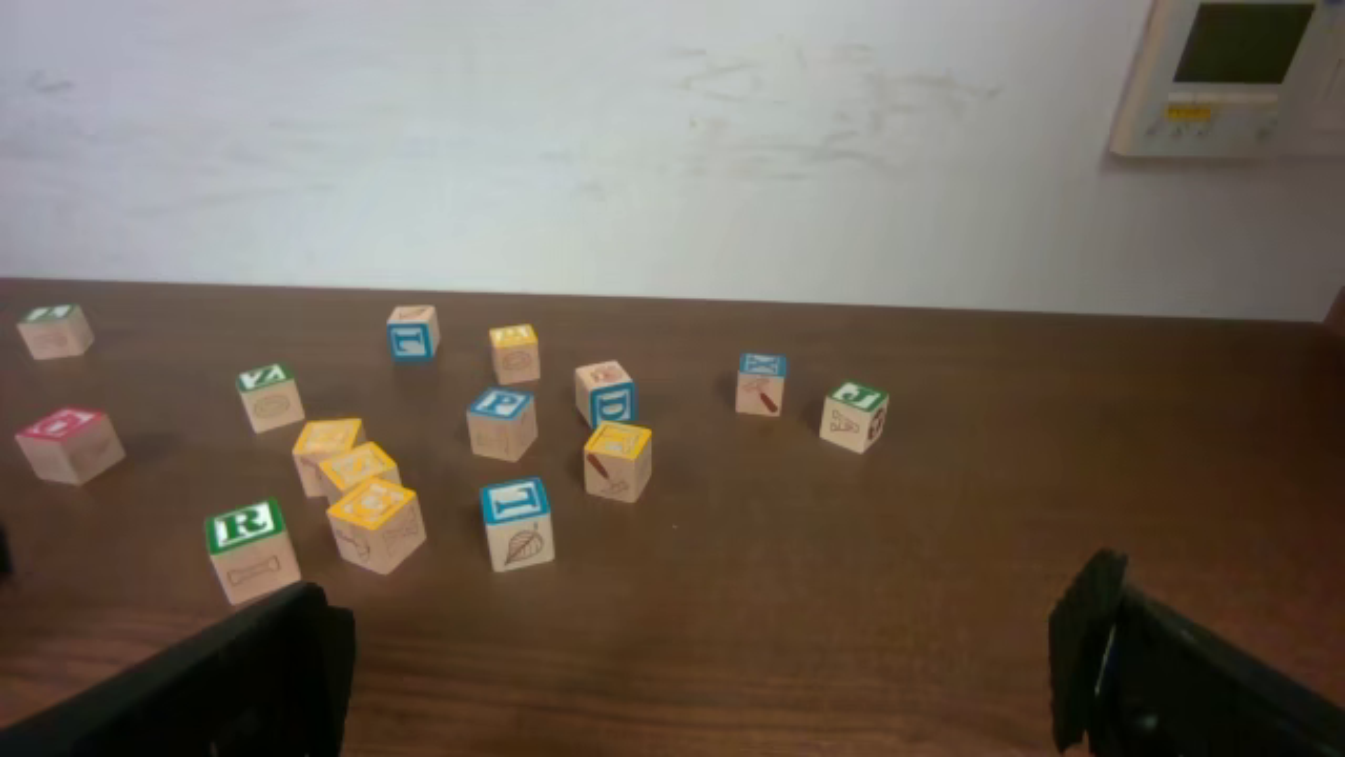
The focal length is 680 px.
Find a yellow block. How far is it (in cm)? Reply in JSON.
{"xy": [618, 440], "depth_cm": 37.5}
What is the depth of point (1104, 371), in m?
0.530
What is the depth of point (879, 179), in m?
0.571
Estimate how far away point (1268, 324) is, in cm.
61.3
